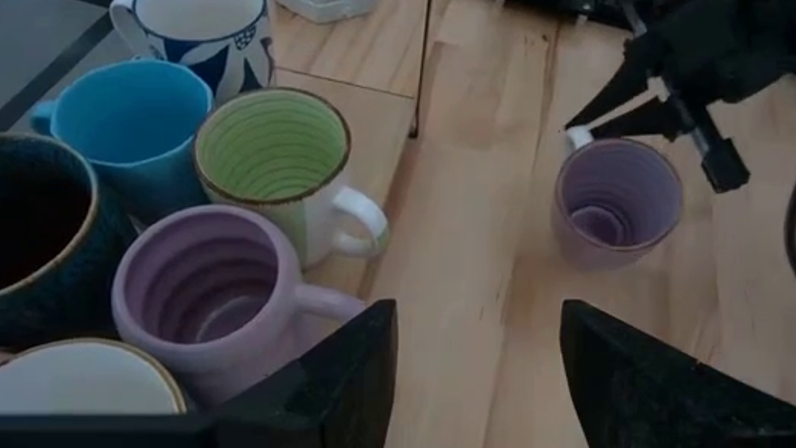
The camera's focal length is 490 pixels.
To center the gripper on the white mug at (75, 375), go left or right?
Answer:
left
Determine if the blue mug at (128, 113) is positioned left of the end effector. (yes/no)
Answer:
yes
Give the straight-line distance between the purple mug at (615, 214) and the tool tip. Round it.
Answer:
13 inches
Still short of the blue mug at (128, 113) after the jaws advance 5 inches straight ahead? (yes/no)
Answer:
yes
Find the depth of the white mug at (75, 375). Round it.
Answer:
8 inches
